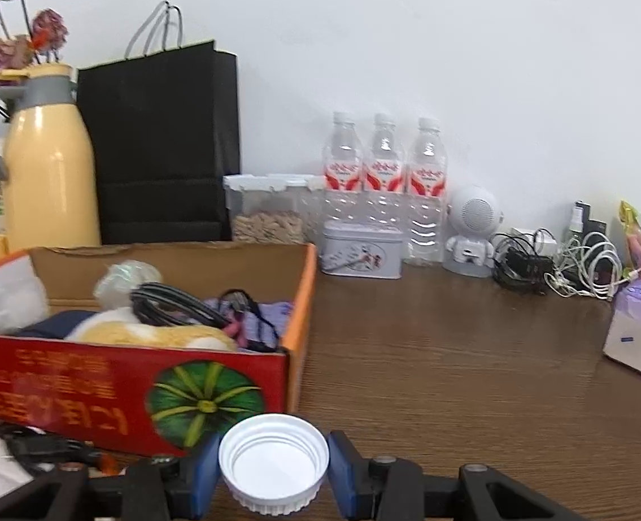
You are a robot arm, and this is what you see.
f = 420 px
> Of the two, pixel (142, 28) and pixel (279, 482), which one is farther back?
pixel (142, 28)
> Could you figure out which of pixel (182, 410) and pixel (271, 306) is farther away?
pixel (271, 306)
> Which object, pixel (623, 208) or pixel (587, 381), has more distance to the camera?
pixel (623, 208)
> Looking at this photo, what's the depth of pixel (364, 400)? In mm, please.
around 266 mm
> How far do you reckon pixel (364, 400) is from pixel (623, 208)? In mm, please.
around 627 mm
